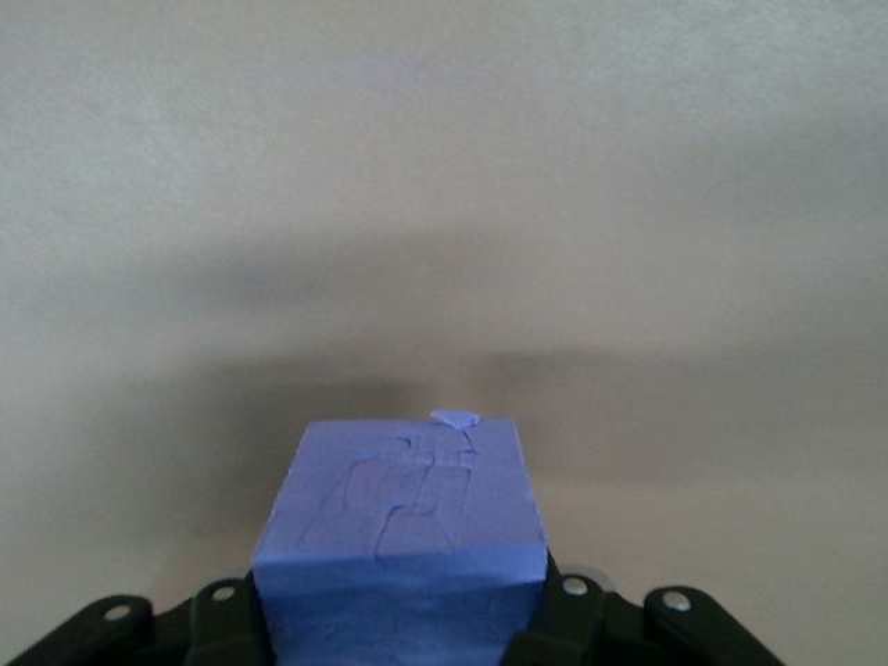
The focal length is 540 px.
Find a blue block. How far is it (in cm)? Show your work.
Position in the image: (398, 555)
Edge pixels: (261, 539), (544, 539)
Size in the image = 544 - 261 = 283 px
Physical size ≈ 6.1 cm
Depth = focal length * physical size / size in the image = 540 * 6.1 / 283 = 11.6 cm
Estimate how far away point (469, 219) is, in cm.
22.0
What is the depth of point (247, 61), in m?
0.208
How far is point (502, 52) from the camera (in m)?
0.199
